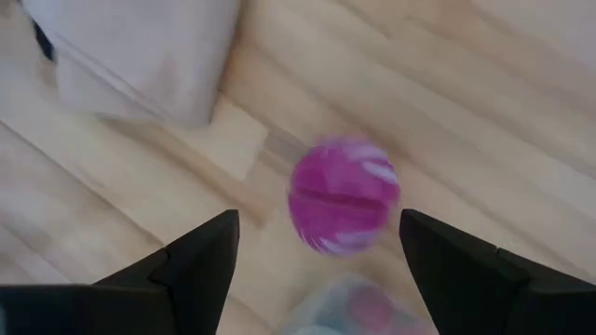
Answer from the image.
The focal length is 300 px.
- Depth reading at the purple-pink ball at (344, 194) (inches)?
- 4.8 inches
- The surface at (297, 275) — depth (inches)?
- 7.9 inches
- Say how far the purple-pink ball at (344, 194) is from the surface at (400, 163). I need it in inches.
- 1.9 inches
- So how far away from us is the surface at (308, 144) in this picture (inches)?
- 6.5 inches
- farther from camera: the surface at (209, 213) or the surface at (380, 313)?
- the surface at (209, 213)
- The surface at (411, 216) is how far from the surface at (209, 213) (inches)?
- 5.8 inches
